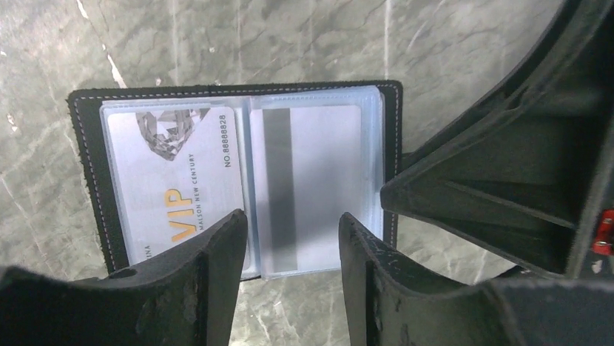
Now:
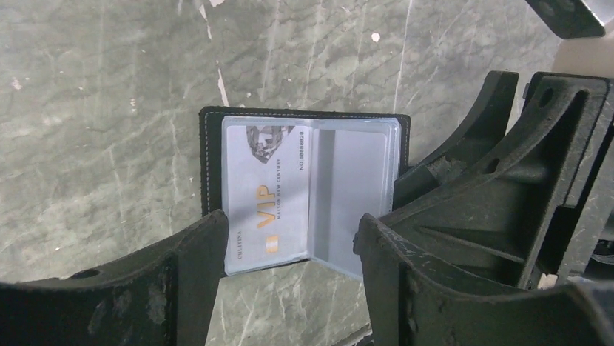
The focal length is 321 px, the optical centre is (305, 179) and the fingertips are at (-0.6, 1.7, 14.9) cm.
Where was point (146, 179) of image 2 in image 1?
[56, 205]
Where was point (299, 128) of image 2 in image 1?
[218, 111]
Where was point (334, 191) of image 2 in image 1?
[294, 190]
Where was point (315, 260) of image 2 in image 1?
[278, 275]
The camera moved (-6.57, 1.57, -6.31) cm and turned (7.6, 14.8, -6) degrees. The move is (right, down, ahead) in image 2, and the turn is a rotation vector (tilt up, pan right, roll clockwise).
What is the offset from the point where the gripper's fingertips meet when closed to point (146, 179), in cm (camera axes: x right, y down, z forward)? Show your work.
In image 1: (56, 205)
Lens distortion: small
Corrected for the turn = (56, 205) rotated by (-7.6, -14.8, 6) degrees = (-126, 223)
Shift in x = -126 - 146 = -272 px
Pixels from centre = -126 - 305 = -431 px
Depth = (focal length · move right - pixels from centre · move ahead) / shift = (321 · (-6.57) - (-431) · (-6.31)) / (-272) = (-2108.97 - 2719.61) / (-272) = -4828.58 / (-272) = 17.8 cm
Right of the camera = (x - centre x) · depth / focal length = (146 - 305) · 17.8 / 321 = -8.8 cm
Down from the camera = (y - centre y) · depth / focal length = (179 - 179) · 17.8 / 321 = 0.0 cm
From the fingertips = (right, down, depth) - fingertips = (-8.8, 0.0, 17.8) - (-0.6, 1.7, 14.9) = (-8.2, -1.7, 2.9) cm
Between the fingers? no
